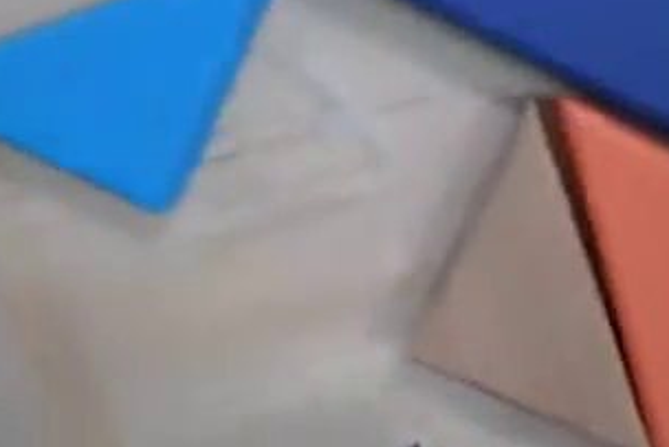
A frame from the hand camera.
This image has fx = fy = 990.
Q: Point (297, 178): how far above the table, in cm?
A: 0 centimeters
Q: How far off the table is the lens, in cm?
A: 12 centimeters
